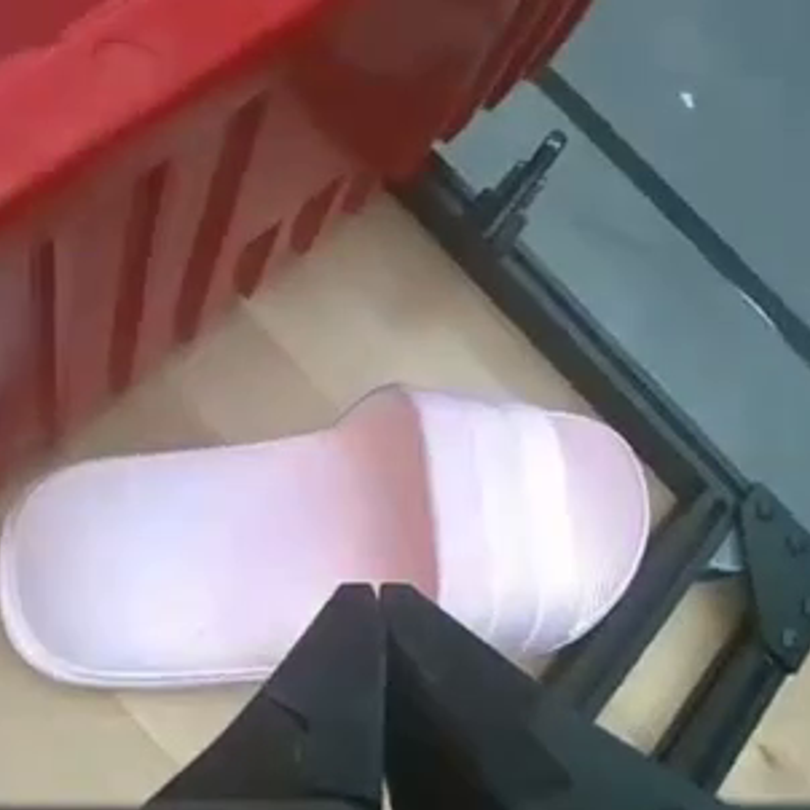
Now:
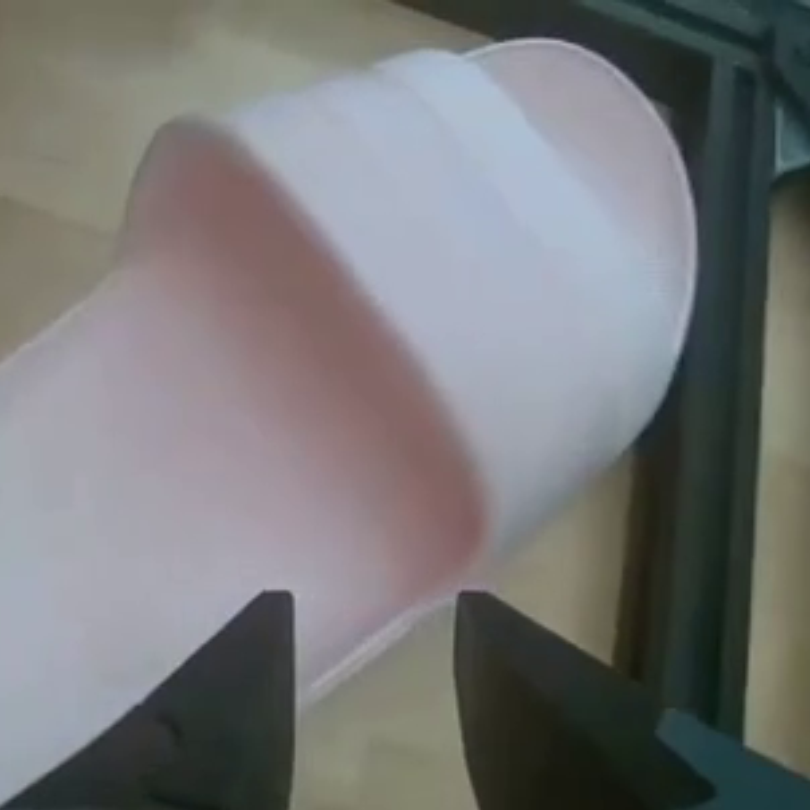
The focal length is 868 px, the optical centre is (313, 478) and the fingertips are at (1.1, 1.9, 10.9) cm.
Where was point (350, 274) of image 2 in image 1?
[432, 501]
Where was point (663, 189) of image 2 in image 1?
[630, 538]
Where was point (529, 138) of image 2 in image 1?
[568, 476]
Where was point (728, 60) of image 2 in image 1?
[716, 491]
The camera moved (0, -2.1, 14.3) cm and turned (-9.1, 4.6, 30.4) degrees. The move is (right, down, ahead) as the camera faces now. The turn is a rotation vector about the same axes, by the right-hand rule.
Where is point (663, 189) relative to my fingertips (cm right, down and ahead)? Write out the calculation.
Match in image 1: (630, 538)
Lens distortion: small
Without the rotation = (630, 538) rotated by (9.1, -4.6, -30.4) degrees = (512, 257)
Parallax in x = 512 - 663 = -151 px
Pixels from centre = 512 - 313 = 199 px
Depth = (focal length × move right - pixels from centre × move ahead) / parallax = (868 × 0 - 199 × 14.3) / (-151) = (0 - 2845.7) / (-151) = -2845.7 / (-151) = 18.8 cm
Right of the camera = (x - centre x) × depth / focal length = (663 - 313) × 18.8 / 868 = 7.6 cm
Down from the camera = (y - centre y) × depth / focal length = (189 - 478) × 18.8 / 868 = -6.3 cm
Offset = (right, down, depth) - fingertips = (7.6, -6.3, 18.8) - (1.1, 1.9, 10.9) = (6.5, -8.2, 7.9) cm
Would the fingertips close on that exact spot? no
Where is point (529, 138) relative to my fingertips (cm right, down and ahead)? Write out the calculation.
Match in image 1: (568, 476)
Lens distortion: small
Without the rotation = (568, 476) rotated by (9.1, -4.6, -30.4) degrees = (430, 232)
Parallax in x = 430 - 529 = -99 px
Pixels from centre = 430 - 313 = 117 px
Depth = (focal length × move right - pixels from centre × move ahead) / parallax = (868 × 0 - 117 × 14.3) / (-99) = (0 - 1673.1) / (-99) = -1673.1 / (-99) = 16.9 cm
Right of the camera = (x - centre x) × depth / focal length = (529 - 313) × 16.9 / 868 = 4.2 cm
Down from the camera = (y - centre y) × depth / focal length = (138 - 478) × 16.9 / 868 = -6.6 cm
Offset = (right, down, depth) - fingertips = (4.2, -6.6, 16.9) - (1.1, 1.9, 10.9) = (3.1, -8.5, 6.0) cm
Would the fingertips close on that exact spot? no
